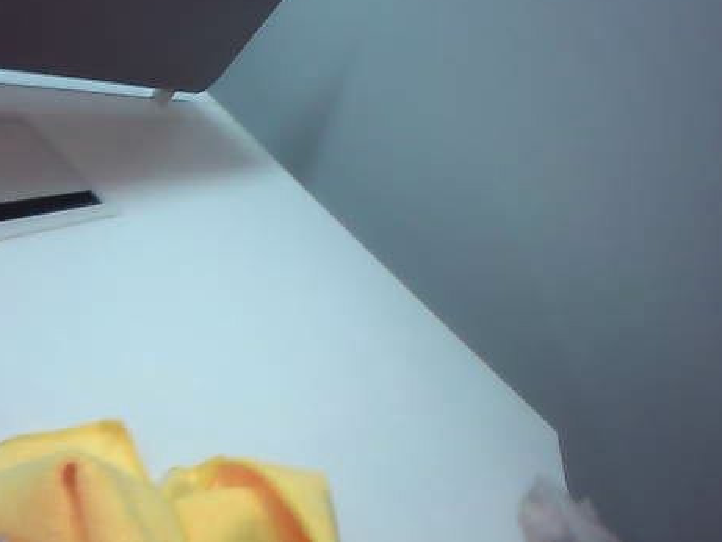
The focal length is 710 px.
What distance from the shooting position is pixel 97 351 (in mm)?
424

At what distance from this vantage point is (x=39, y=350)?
0.388 meters

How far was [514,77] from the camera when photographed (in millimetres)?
1145

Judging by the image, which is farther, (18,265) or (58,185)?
(58,185)

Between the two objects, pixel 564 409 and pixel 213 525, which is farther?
pixel 564 409

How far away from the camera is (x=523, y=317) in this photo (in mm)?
1219

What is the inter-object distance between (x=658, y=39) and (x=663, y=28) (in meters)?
0.016

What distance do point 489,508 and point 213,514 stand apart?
0.411 m

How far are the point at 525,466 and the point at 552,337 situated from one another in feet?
1.308

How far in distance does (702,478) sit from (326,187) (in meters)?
0.791

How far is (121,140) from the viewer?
0.682 m

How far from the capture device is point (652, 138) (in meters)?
1.106

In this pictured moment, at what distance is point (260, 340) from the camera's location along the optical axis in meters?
0.594

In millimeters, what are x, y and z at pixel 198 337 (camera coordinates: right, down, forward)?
(-121, 49, 522)

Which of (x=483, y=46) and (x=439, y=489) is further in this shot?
(x=483, y=46)

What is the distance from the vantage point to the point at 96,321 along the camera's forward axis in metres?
0.443

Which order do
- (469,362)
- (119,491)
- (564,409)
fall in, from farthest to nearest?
(564,409), (469,362), (119,491)

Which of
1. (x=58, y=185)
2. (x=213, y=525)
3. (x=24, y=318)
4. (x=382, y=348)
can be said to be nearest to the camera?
(x=213, y=525)

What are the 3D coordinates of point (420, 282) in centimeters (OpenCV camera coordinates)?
(10.5, 2.1, 125.6)

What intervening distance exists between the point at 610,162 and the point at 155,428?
917 mm

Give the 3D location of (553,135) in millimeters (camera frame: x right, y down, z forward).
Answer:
(304, -215, 1145)

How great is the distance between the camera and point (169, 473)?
0.373m

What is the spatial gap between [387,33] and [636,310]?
23.86 inches
